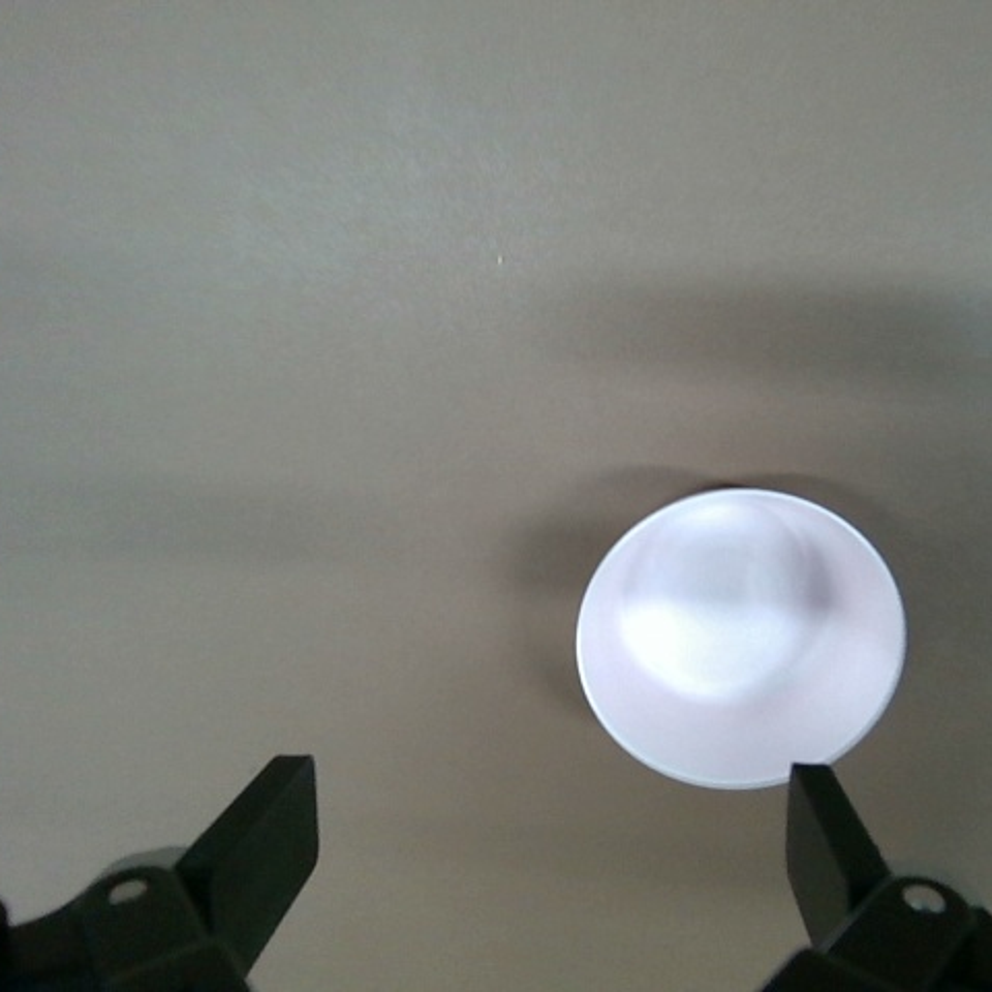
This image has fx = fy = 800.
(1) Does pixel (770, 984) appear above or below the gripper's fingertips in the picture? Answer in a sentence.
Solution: Pixel (770, 984) appears below the gripper's fingertips in the picture.
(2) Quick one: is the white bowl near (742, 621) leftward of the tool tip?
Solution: No
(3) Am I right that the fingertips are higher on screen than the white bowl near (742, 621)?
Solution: No.
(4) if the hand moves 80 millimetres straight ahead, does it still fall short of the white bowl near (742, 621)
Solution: Yes
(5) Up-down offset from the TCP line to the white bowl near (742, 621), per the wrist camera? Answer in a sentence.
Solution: Measured in the wrist cam image, the white bowl near (742, 621)'s vertical distance from the end effector's aim line is 1 millimetre up.
